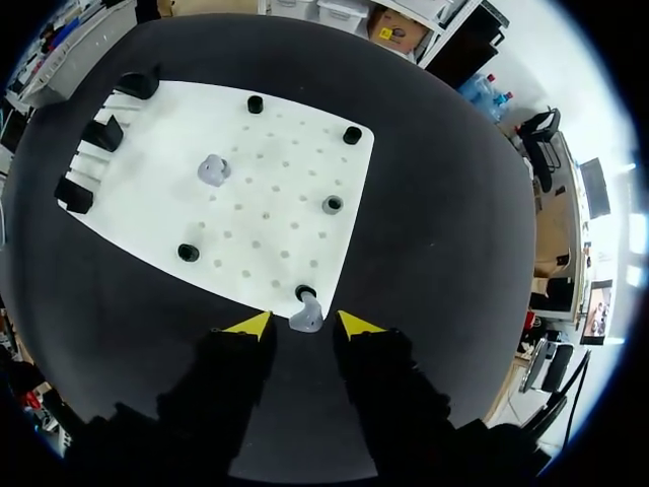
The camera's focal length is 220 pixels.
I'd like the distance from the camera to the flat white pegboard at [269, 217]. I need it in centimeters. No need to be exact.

The depth is 14 cm.

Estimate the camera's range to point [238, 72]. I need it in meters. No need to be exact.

Maybe 0.15 m.

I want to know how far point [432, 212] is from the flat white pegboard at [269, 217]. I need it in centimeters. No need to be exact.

Best guess: 14 cm.

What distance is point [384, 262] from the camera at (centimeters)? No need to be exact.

It's 16 cm away.

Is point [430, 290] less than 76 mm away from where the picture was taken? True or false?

False.

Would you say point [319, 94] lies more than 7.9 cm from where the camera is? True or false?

True.

